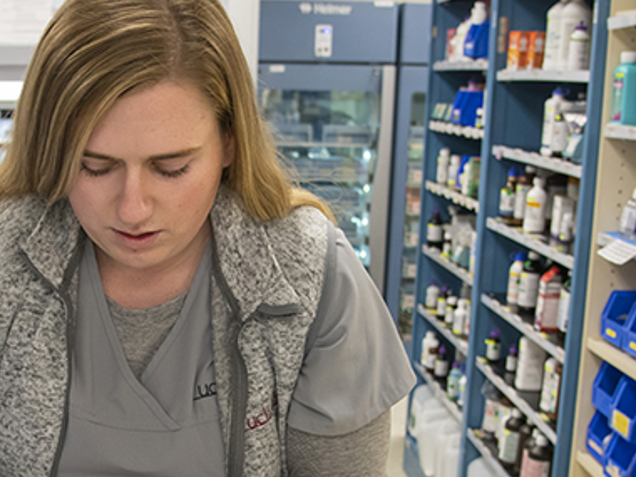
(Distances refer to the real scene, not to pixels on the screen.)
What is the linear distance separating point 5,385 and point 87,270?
18 centimetres

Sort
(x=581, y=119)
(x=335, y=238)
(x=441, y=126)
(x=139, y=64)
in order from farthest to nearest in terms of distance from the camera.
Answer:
(x=441, y=126) → (x=581, y=119) → (x=335, y=238) → (x=139, y=64)

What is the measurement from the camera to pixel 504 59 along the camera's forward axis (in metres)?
3.94

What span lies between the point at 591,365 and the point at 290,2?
373cm

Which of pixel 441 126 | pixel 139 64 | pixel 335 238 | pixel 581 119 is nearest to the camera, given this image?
pixel 139 64

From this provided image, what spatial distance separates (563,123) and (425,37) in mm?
3323

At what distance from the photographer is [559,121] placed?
3476mm

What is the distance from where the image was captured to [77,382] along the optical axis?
1295 mm

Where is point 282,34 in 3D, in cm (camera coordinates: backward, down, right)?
(-643, -116, -23)

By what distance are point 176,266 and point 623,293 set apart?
6.19 ft

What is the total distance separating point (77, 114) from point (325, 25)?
5.39 metres

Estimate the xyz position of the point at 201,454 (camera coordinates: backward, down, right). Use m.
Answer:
(-1.32, 0.27, -0.14)

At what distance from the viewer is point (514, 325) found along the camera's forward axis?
380 cm

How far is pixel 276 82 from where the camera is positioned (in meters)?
6.50

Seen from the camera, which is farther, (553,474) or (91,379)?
(553,474)

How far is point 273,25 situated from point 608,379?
3.82 m

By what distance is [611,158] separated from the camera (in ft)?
9.96

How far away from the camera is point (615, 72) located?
3012mm

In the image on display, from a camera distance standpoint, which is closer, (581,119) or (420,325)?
(581,119)

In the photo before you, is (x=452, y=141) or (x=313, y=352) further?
(x=452, y=141)

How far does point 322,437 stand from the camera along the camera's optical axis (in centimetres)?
132

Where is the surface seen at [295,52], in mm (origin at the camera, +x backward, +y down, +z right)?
(-6463, -1063, -152)

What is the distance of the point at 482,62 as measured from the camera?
426 centimetres
